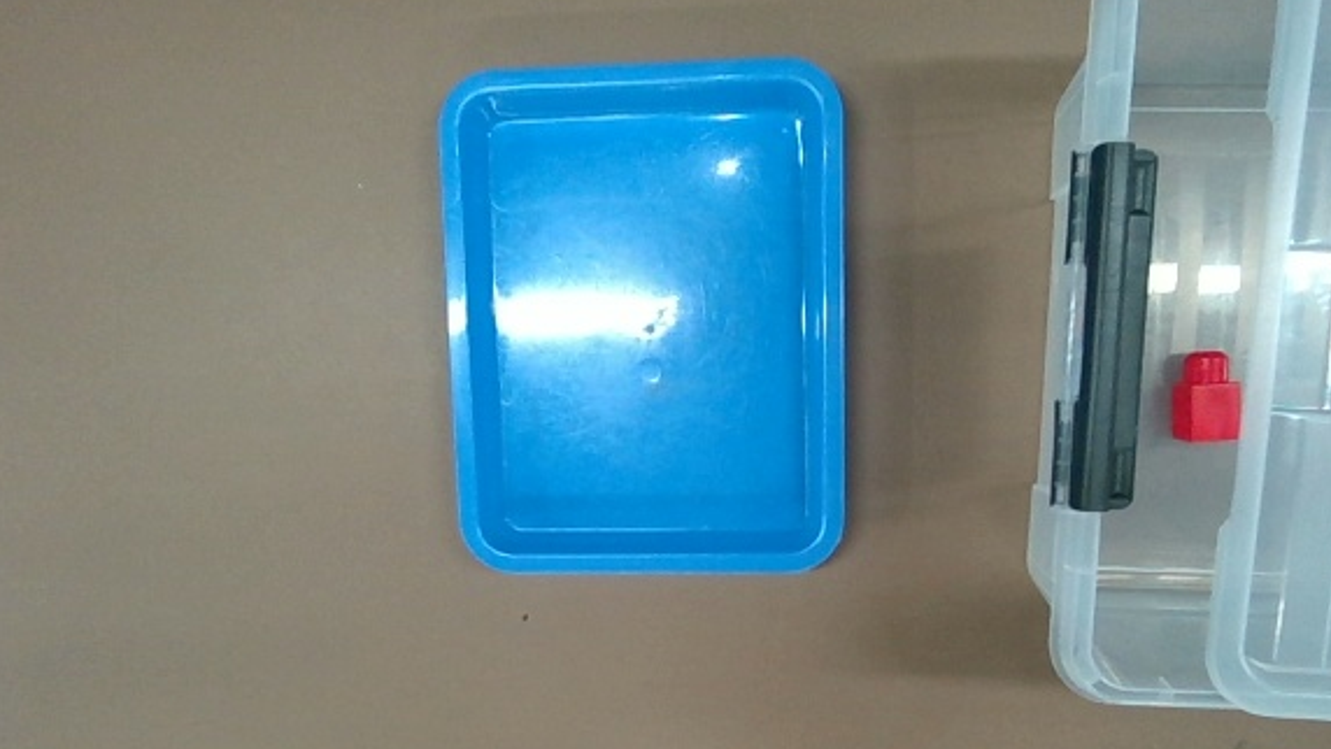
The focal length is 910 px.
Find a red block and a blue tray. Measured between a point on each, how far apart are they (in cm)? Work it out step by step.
Red block: pixel (1204, 398), depth ≈ 57.0 cm
Blue tray: pixel (645, 217), depth ≈ 61.2 cm
Gap across the image ≈ 38.1 cm
Depth gap = 61.2 − 57.0 = 4.2 cm
Straight-line distance = √(gap across the image² + depth gap²) = √(38.1² + 4.2²) = 38.3 cm
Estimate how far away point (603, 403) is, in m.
0.631
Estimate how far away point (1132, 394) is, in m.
0.446
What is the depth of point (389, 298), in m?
0.631
